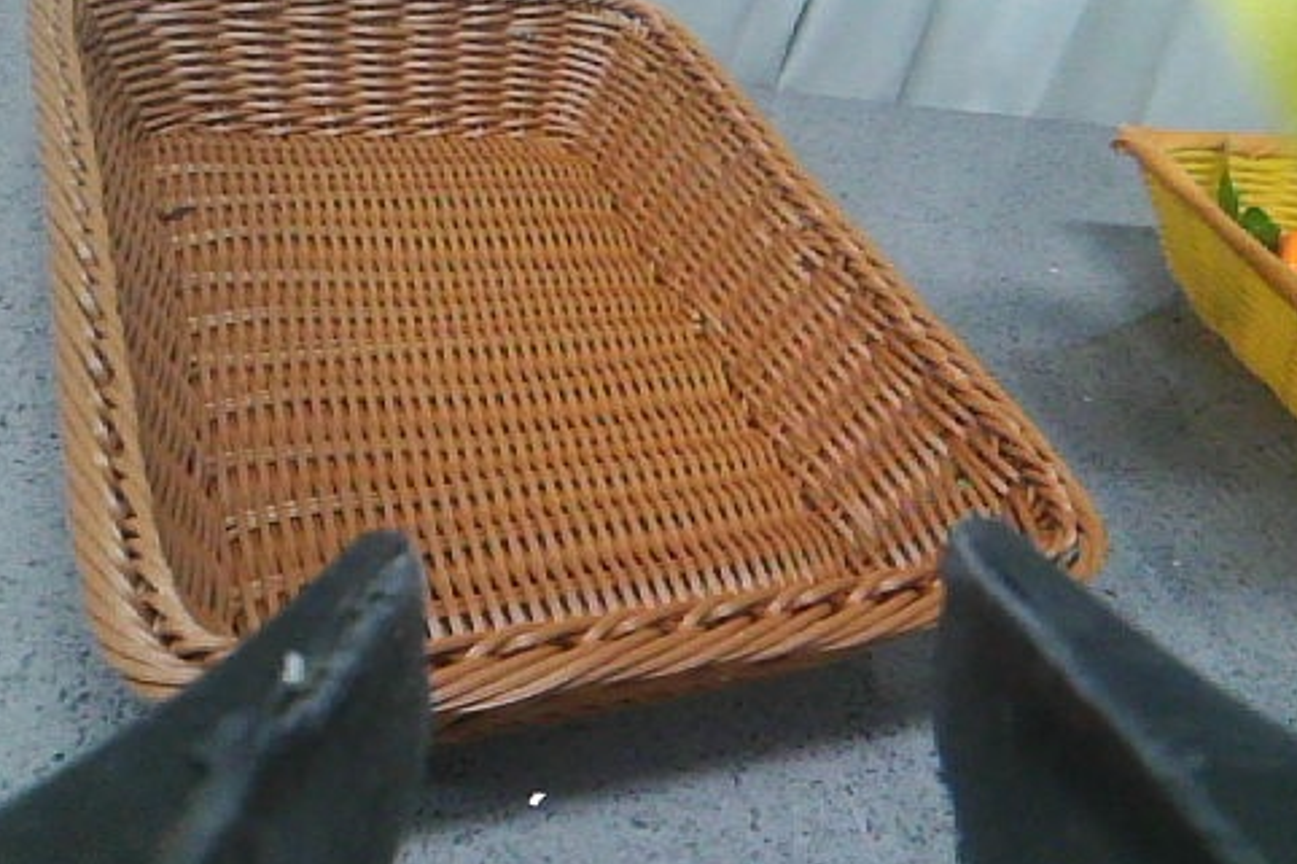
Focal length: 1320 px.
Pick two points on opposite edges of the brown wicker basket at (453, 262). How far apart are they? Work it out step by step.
True size ≈ 24.0 cm
Edges: (57, 362), (910, 293)
Apparent size = √((910 - 57)² + (362 - 293)²) = 856 px
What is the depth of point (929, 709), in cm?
36.3
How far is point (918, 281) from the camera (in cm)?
56.2
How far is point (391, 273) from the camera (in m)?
0.445
